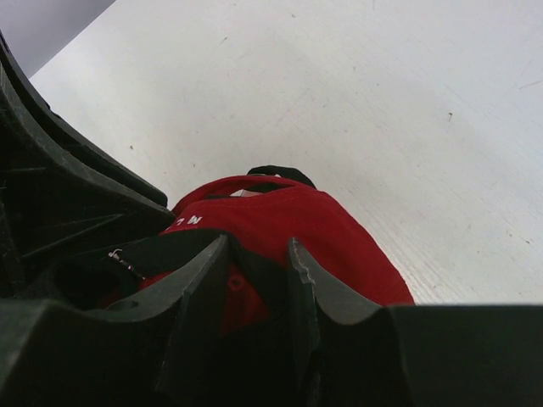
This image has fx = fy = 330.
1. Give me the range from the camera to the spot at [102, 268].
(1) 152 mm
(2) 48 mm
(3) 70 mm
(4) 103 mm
(1) 152 mm
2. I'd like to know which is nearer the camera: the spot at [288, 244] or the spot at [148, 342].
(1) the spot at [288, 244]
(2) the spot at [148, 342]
(2) the spot at [148, 342]
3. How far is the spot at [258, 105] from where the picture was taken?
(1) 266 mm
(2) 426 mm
(2) 426 mm
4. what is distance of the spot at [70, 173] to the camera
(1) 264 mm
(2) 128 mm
(2) 128 mm
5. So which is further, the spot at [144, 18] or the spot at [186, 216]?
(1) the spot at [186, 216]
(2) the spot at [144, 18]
(2) the spot at [144, 18]
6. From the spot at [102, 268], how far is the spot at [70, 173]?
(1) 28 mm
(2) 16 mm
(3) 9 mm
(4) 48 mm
(4) 48 mm
